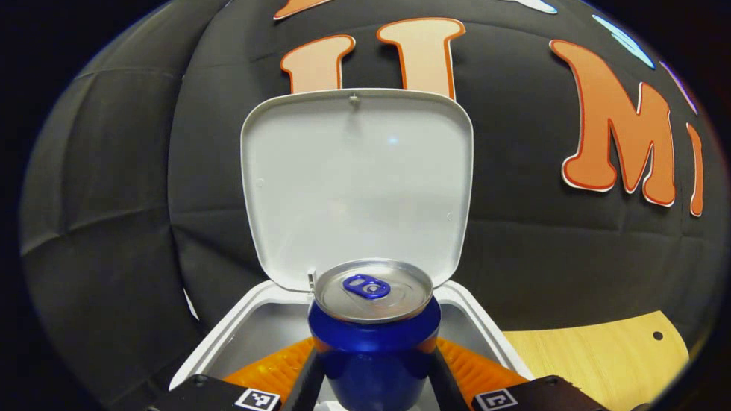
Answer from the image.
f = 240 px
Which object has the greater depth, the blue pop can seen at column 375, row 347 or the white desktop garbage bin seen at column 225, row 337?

the white desktop garbage bin

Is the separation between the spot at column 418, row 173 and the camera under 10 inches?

yes

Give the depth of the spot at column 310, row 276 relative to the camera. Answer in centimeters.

about 22.8 centimeters

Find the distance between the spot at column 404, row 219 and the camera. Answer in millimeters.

about 218 millimeters

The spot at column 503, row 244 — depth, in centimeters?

about 35.1 centimeters

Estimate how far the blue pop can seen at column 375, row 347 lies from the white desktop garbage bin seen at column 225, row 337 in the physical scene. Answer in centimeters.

about 13.8 centimeters

